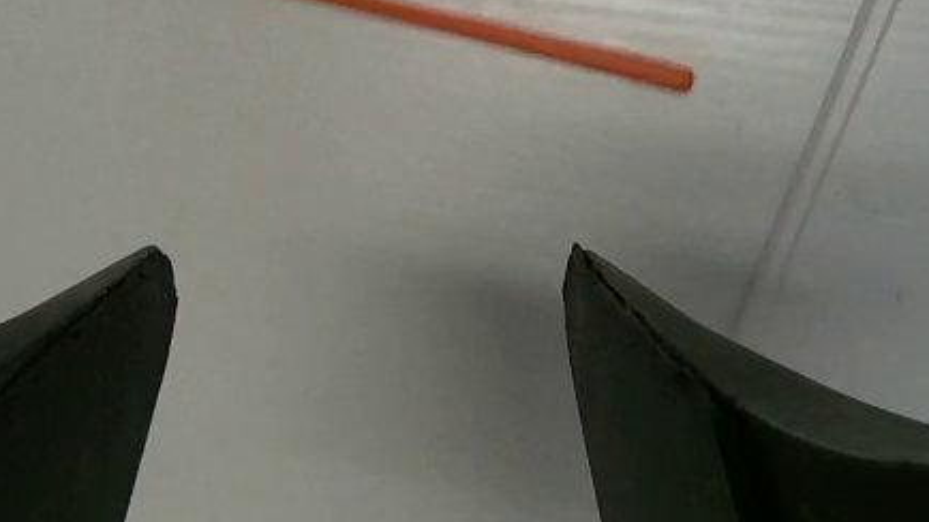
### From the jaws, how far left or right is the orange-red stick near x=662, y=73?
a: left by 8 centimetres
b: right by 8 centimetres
b: right by 8 centimetres

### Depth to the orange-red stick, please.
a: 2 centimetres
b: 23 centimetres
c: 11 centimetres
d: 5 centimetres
b: 23 centimetres

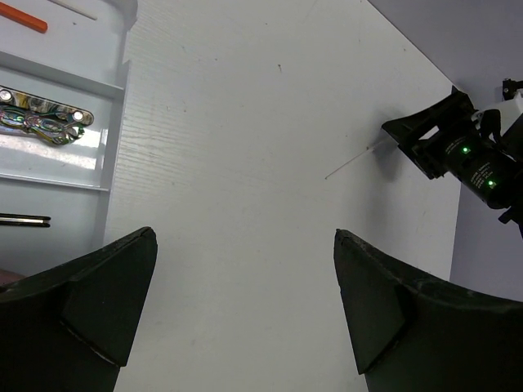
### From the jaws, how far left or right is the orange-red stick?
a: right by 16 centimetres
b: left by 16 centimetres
b: left by 16 centimetres

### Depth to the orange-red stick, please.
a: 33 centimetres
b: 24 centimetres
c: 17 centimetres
b: 24 centimetres

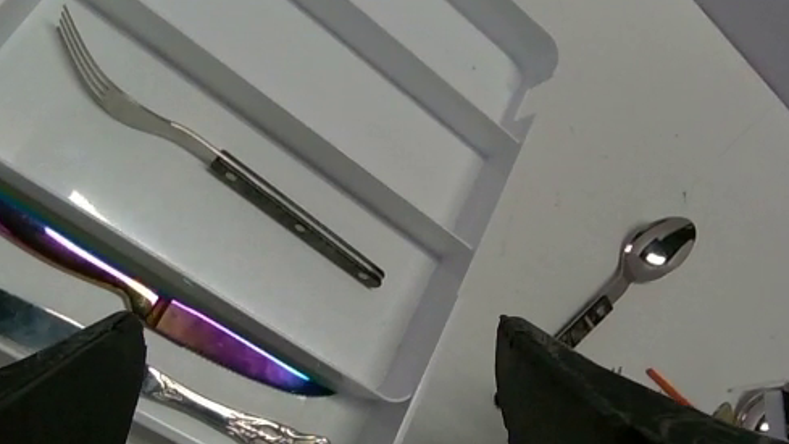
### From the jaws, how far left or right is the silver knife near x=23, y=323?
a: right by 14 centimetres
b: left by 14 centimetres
b: left by 14 centimetres

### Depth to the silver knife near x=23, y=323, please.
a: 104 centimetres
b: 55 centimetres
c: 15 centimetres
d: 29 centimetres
d: 29 centimetres

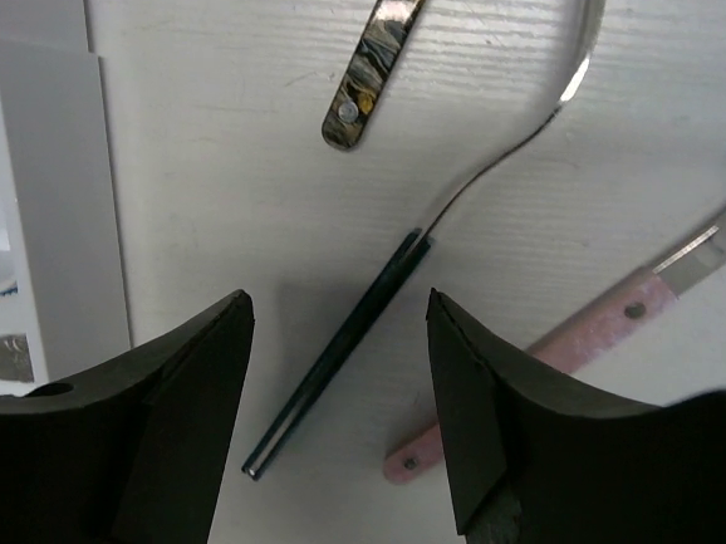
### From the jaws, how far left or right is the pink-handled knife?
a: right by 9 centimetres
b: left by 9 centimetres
a: right by 9 centimetres

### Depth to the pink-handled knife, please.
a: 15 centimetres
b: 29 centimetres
a: 15 centimetres

